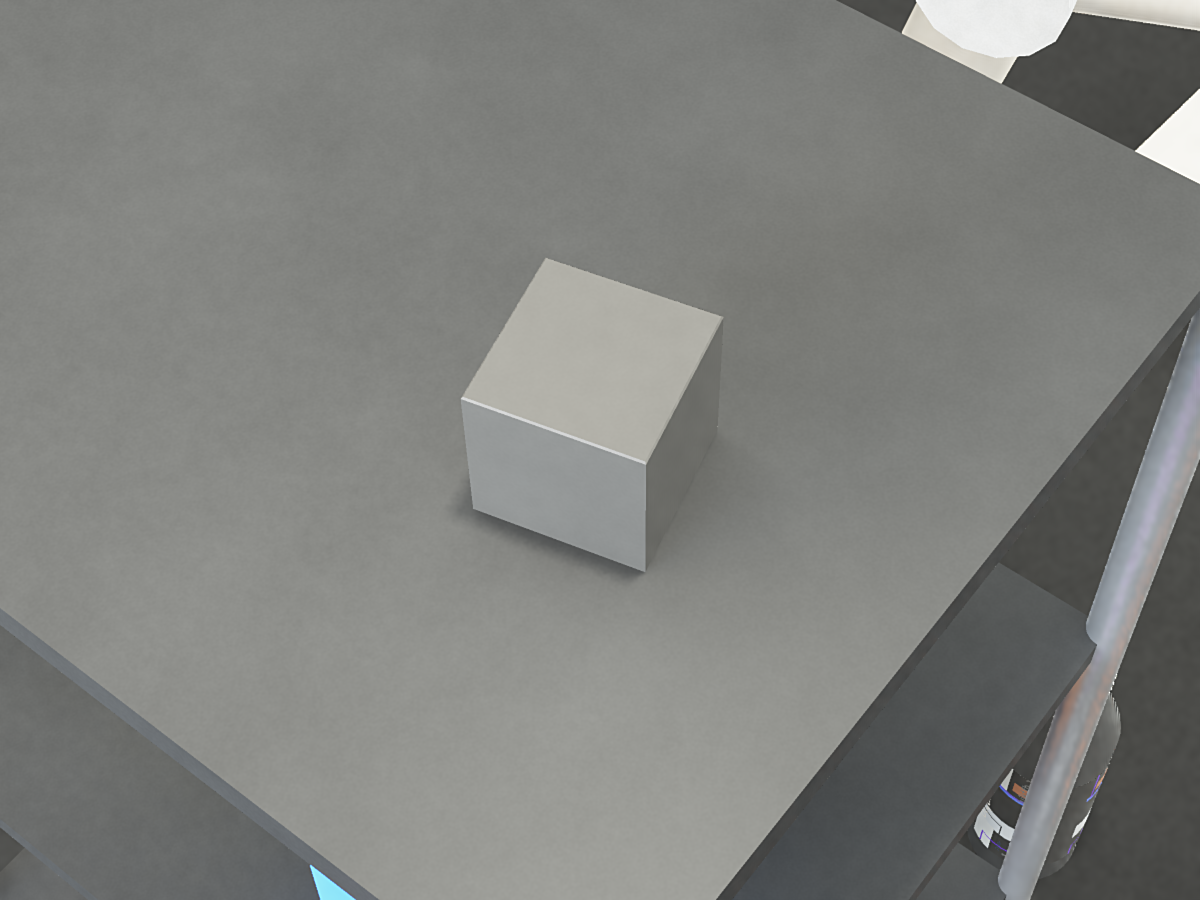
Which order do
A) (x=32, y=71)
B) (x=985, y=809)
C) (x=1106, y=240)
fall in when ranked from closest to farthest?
(x=1106, y=240) → (x=32, y=71) → (x=985, y=809)

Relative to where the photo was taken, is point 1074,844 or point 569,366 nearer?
point 569,366

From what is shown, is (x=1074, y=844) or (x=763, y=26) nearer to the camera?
(x=763, y=26)

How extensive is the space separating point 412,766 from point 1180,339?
0.832m

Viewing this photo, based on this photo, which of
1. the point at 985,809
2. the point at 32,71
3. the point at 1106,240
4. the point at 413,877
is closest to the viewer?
the point at 413,877

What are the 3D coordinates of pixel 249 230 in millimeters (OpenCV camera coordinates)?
(-77, -48, 456)

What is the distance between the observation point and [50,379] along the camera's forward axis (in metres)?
0.433

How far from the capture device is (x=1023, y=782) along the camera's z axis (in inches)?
34.54

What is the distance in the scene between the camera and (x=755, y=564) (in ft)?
1.327

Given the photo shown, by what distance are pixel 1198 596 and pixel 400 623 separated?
719 mm

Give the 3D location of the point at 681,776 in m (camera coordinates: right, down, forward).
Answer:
(0.015, 0.059, 0.378)

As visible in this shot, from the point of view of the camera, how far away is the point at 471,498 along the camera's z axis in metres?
0.414

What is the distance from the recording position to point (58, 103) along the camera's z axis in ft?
1.573

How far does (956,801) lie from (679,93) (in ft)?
0.707

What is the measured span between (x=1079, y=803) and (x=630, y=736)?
1.810 ft

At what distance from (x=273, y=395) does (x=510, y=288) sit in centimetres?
5.6

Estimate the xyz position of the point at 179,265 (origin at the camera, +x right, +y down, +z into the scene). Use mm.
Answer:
(-91, -40, 451)

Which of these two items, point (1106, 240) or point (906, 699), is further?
point (906, 699)

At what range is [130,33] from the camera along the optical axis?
1.616 feet

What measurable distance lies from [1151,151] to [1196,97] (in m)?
0.049

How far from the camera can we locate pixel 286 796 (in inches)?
14.85

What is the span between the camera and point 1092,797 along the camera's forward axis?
0.895m

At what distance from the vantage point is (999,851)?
93.4 cm
